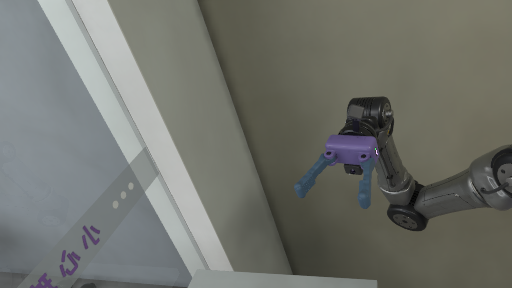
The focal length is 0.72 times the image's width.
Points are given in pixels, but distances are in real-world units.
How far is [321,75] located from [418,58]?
0.268 m

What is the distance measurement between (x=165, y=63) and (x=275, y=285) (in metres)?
0.624

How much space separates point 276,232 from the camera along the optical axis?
1.542 meters

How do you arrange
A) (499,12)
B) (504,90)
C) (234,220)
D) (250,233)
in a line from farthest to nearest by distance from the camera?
(250,233) > (234,220) > (504,90) > (499,12)

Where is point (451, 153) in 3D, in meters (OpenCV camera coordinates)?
(0.601, 0.029, 1.135)

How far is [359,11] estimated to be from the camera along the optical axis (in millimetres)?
979

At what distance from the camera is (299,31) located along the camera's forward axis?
105.4cm

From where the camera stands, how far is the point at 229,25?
3.620 ft

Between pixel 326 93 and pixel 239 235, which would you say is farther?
pixel 239 235

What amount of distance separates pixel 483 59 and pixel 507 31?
0.267ft

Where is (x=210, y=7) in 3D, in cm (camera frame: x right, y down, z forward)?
(-13.4, -40.2, 108.9)

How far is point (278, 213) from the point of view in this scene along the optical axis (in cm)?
149.8

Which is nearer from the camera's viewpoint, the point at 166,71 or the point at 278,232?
the point at 166,71

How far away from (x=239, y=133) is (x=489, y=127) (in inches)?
29.92

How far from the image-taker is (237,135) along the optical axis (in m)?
1.268

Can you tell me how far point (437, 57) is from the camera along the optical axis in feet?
3.245

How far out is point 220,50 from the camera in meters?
1.158

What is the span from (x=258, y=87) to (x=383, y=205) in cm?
61.7

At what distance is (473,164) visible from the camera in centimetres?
67.9

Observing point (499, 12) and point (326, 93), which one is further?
point (326, 93)

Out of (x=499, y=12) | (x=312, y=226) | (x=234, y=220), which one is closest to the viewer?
(x=499, y=12)

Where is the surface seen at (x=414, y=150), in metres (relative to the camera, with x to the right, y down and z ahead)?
(0.500, 0.020, 1.165)

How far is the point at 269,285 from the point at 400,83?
66.5 centimetres
